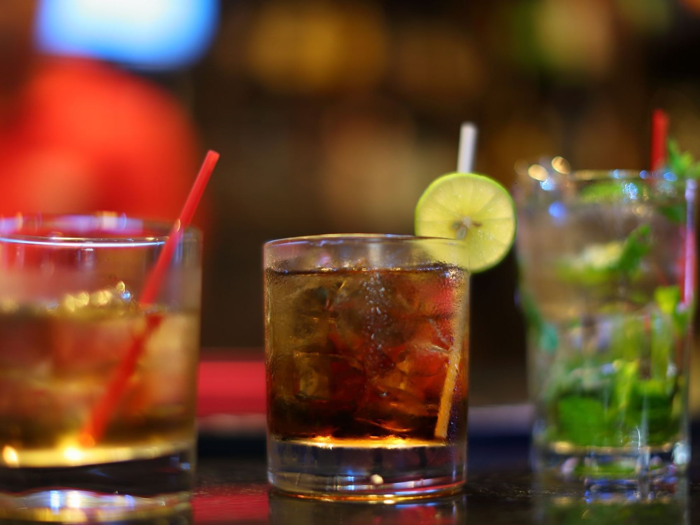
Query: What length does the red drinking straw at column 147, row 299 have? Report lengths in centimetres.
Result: 12.2
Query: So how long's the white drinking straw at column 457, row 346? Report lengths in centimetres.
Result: 12.5
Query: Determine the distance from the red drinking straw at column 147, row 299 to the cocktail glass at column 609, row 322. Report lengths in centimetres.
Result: 20.1
